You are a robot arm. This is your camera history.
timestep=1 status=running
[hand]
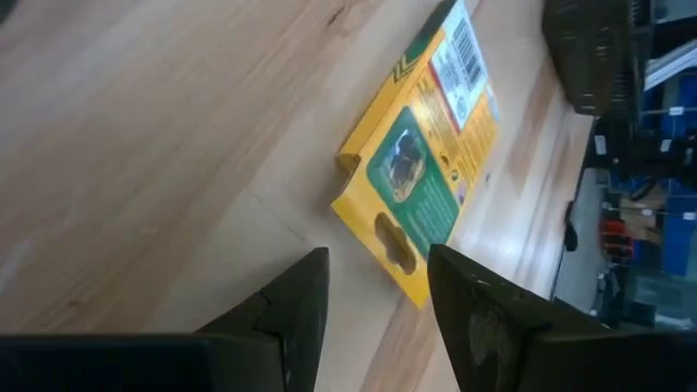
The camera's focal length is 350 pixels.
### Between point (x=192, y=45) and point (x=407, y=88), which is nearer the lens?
point (x=192, y=45)

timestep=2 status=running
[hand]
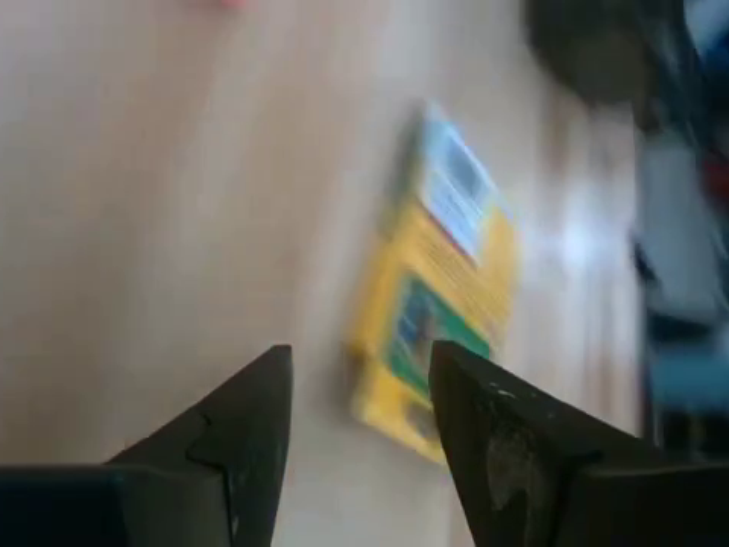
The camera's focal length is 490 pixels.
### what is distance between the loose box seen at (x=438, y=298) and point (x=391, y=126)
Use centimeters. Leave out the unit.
6.4

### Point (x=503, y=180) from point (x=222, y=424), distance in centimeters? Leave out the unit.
20.7

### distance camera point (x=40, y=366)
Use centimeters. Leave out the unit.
8.8

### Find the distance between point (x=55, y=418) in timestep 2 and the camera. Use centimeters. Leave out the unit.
8.9

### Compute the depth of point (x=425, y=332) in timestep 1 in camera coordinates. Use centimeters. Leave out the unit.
15.8

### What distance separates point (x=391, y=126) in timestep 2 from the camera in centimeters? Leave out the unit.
18.0

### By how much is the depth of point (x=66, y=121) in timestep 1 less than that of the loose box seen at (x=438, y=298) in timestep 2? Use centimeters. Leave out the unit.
11.5

